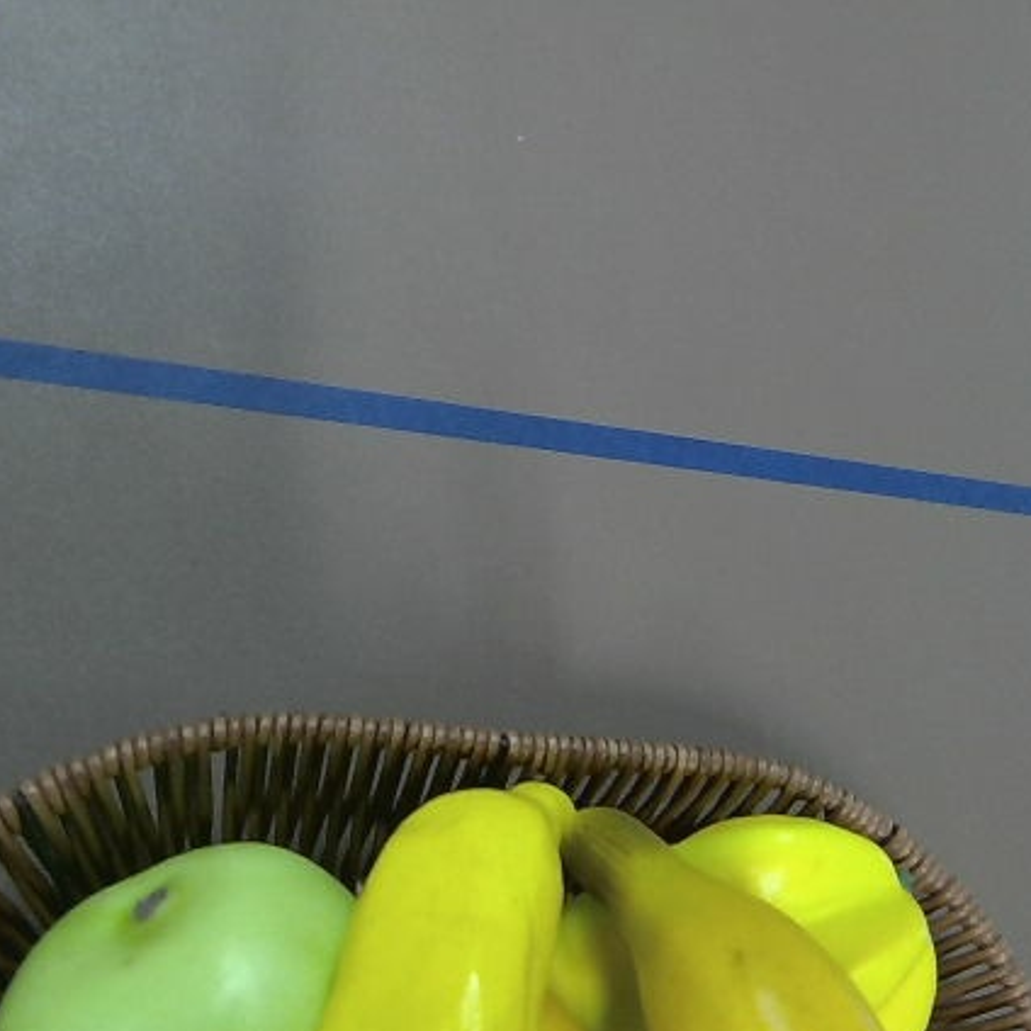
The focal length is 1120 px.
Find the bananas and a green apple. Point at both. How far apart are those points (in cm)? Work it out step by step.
Bananas: pixel (451, 956), depth ≈ 17.3 cm
Green apple: pixel (171, 981), depth ≈ 19.3 cm
Difference in the image plane ≈ 4.9 cm
Depth difference = 19.3 - 17.3 = 2.0 cm
Distance = sqrt(difference in the image plane^2 + depth difference^2) = sqrt(4.9^2 + 2.0^2) = 5.3 cm
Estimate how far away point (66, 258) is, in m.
0.290
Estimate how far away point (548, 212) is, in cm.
34.1
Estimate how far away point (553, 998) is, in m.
0.191
